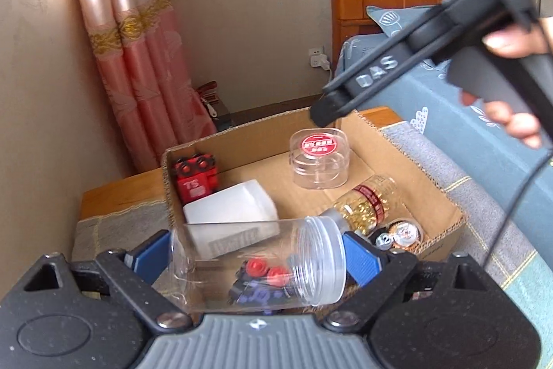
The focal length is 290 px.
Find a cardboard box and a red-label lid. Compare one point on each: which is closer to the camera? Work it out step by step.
Cardboard box: at (251, 150), depth ≈ 39.4 cm
Red-label lid: at (318, 145), depth ≈ 35.1 cm
Depths: 35.1 < 39.4
Closer: red-label lid
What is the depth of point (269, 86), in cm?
143.6
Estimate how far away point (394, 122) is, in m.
0.466
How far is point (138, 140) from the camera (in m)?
0.670
